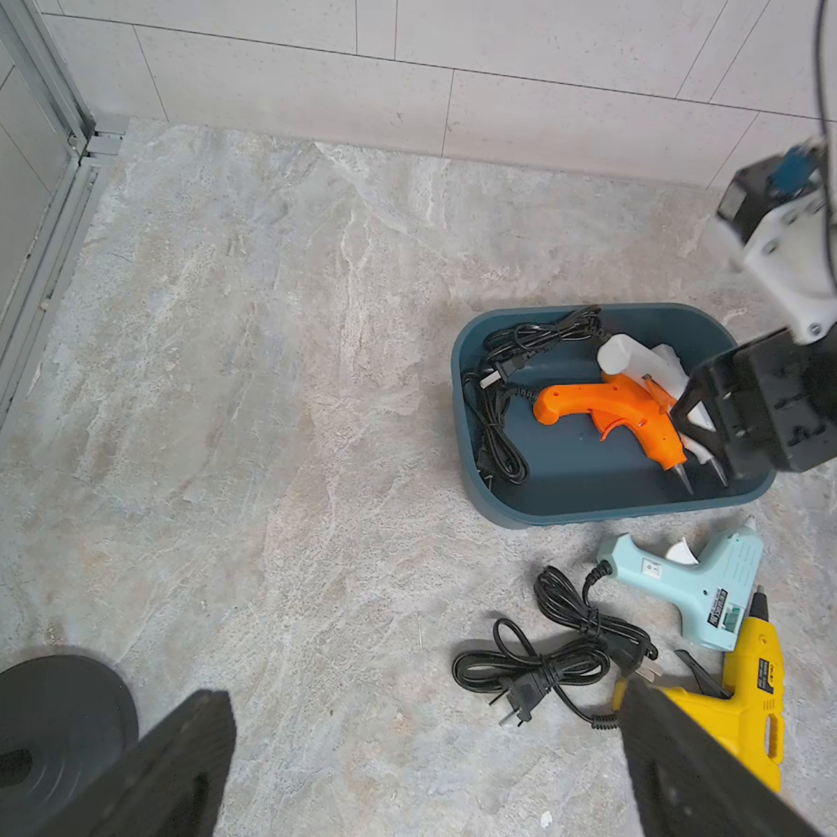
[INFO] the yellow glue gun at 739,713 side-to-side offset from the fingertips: right by 0.211m
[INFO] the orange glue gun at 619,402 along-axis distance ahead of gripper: 0.299m
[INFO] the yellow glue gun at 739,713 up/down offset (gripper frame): down by 0.211m
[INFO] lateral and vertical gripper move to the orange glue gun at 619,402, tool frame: right by 0.158m; down by 0.063m
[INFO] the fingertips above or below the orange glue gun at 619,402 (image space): below
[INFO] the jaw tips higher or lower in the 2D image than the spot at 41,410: lower
